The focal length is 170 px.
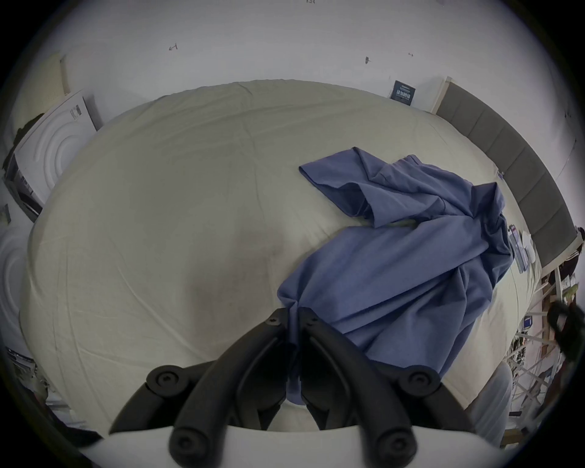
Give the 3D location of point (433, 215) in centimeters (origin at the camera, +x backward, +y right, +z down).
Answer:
(-17.9, 18.7, -2.5)

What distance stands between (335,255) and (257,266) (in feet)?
0.23

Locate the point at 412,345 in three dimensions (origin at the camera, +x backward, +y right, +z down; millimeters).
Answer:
(-106, 105, 96)

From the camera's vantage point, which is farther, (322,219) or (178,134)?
(178,134)

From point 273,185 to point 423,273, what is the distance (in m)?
0.19

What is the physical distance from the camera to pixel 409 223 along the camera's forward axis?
179 mm

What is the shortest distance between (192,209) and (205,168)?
0.228 feet

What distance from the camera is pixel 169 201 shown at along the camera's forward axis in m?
0.17

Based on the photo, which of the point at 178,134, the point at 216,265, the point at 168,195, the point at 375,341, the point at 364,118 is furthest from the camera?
the point at 364,118

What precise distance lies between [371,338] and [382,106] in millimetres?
705

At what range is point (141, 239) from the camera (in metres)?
0.15

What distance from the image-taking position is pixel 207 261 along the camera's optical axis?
0.15 m

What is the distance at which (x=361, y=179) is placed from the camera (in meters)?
0.21

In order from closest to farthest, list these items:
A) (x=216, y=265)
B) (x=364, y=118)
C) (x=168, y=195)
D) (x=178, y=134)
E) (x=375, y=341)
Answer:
1. (x=375, y=341)
2. (x=216, y=265)
3. (x=168, y=195)
4. (x=178, y=134)
5. (x=364, y=118)

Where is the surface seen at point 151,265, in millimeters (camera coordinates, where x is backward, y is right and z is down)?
(-136, -143, 31)

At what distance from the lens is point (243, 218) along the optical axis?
171 millimetres

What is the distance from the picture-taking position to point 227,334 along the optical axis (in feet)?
0.39

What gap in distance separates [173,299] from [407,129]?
618 millimetres

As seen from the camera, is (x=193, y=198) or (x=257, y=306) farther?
(x=193, y=198)

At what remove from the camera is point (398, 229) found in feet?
0.56

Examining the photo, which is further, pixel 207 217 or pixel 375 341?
pixel 207 217

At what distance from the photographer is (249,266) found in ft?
0.49

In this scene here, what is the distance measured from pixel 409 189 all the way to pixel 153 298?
0.32 meters
